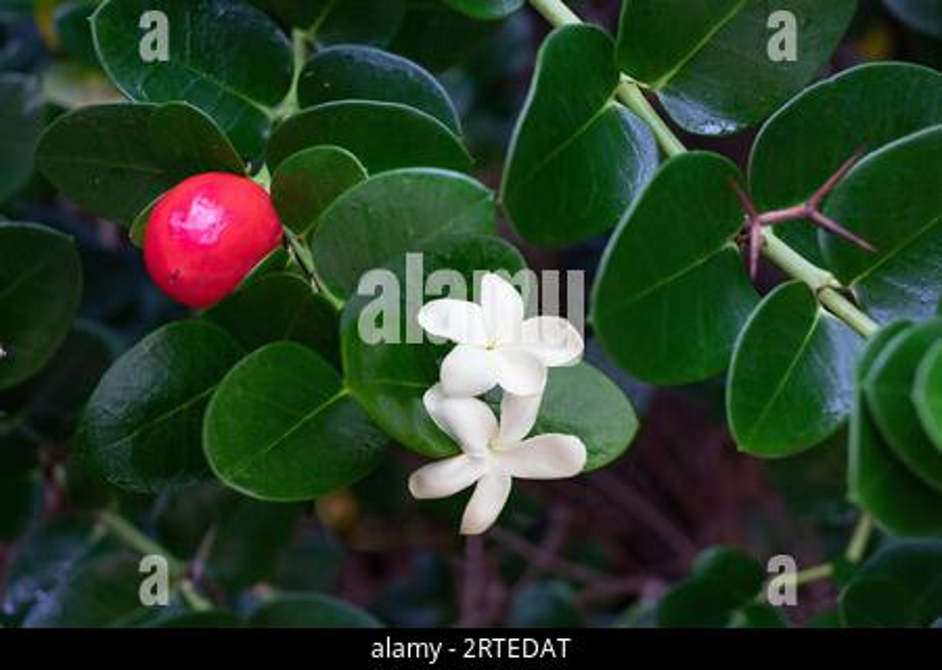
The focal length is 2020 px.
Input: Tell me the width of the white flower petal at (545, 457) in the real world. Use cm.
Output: 0.8
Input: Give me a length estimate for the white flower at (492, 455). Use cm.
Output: 3.4
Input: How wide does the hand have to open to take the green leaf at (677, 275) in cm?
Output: 3.0
